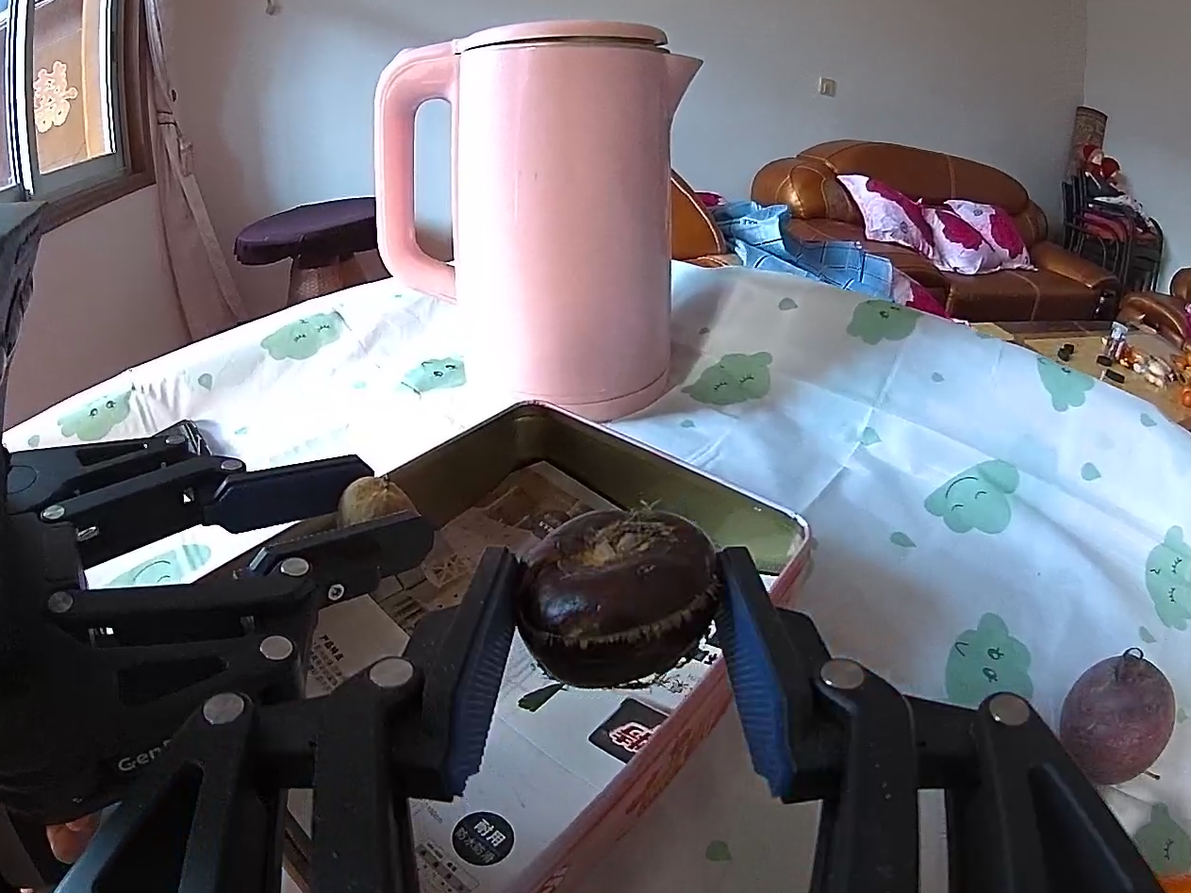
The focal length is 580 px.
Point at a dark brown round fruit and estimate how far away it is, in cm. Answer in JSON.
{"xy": [617, 608], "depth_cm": 9.7}
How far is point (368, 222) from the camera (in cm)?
172.8
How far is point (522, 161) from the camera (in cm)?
28.0
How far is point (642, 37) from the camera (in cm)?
25.7
